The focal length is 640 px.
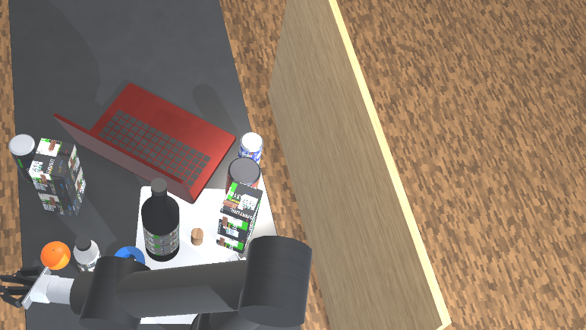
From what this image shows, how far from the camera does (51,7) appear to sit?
5.651 feet

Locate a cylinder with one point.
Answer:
(196, 236)

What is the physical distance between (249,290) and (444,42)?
82.64 inches

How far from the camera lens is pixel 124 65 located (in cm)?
166.7

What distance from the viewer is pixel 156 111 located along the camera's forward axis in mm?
1601

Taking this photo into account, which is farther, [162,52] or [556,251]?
[556,251]

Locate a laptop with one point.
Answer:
(156, 141)

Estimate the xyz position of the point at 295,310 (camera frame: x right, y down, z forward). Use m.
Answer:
(0.004, 0.216, 0.959)

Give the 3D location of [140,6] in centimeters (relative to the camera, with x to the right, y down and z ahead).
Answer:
(-42.1, -43.8, 177.1)

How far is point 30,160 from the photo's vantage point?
4.565 feet

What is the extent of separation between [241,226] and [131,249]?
0.263 metres

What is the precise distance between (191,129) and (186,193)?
0.245 meters

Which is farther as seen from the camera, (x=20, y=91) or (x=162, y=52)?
(x=162, y=52)

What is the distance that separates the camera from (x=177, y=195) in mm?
1487

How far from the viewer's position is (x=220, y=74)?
5.577 ft

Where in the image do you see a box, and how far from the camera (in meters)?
[238,216], 1.305 meters

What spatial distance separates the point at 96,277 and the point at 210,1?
3.155 ft

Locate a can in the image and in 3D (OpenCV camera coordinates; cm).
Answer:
(23,153), at (-57.4, -2.3, 136.0)

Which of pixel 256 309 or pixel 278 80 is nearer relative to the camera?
pixel 256 309

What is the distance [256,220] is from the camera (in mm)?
1512

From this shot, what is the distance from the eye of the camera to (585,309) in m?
2.292
